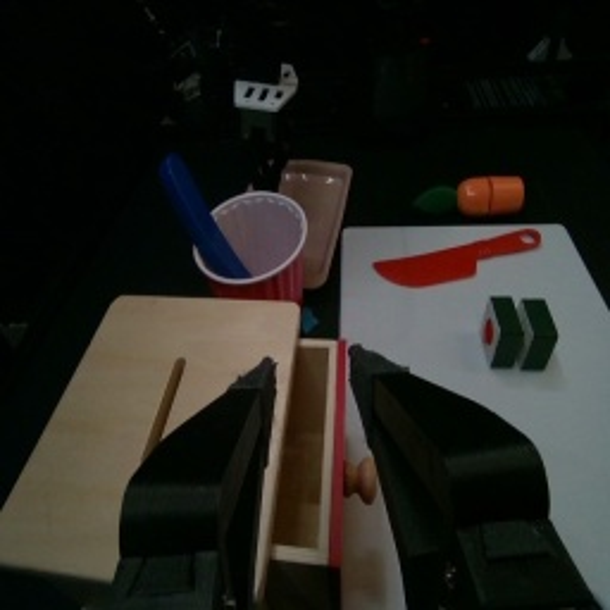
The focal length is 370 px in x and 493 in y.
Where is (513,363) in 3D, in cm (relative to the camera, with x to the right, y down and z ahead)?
(18.7, 3.5, 32.9)

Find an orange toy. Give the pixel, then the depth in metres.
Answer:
[489, 191], 0.441 metres

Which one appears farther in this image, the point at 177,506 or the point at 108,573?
the point at 108,573

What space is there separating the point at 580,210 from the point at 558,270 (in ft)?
0.344

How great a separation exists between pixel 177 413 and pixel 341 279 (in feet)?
0.804

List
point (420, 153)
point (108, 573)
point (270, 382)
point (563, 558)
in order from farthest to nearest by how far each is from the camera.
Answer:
point (420, 153)
point (108, 573)
point (270, 382)
point (563, 558)

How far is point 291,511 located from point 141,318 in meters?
0.153

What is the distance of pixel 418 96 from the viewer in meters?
0.571

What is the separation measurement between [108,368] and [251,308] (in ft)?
0.323

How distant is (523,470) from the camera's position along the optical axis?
72 millimetres

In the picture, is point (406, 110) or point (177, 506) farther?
point (406, 110)

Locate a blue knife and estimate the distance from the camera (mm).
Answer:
(187,203), 294 mm

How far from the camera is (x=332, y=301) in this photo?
15.99 inches

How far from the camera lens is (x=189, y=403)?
0.220m

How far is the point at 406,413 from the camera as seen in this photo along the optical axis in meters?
0.092

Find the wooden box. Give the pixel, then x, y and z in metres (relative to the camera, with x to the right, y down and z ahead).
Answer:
[144, 406], at (-0.098, 0.043, 0.222)

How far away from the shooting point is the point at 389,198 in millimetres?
504

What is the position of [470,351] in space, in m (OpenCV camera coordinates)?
(0.157, 0.028, 0.348)

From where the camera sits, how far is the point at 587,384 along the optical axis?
316 millimetres

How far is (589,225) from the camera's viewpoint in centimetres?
43.5
